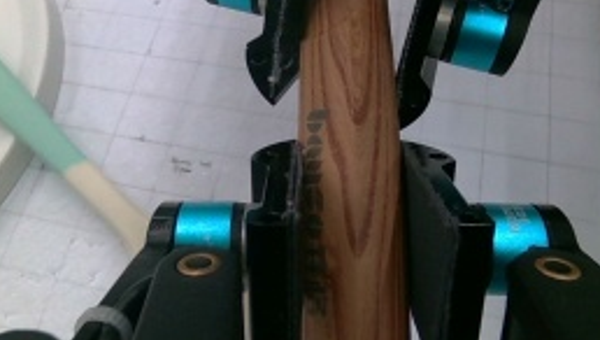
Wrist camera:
Estimate the camera's range to point x=363, y=71. In m, please. Digits only.
Answer: 0.086
Seen from the camera, which is farther off, point x=173, y=31 or point x=236, y=285?
Answer: point x=173, y=31
I'm wondering how far point x=236, y=285 is from point x=161, y=164. In m, please. Digits only.
Answer: 0.140
Quick sanity check: point x=154, y=126 more than 0.4m out from the camera? Answer yes or no.
Answer: No.
Okay, point x=517, y=168 versus point x=303, y=261: which one's closer to the camera?
Answer: point x=303, y=261
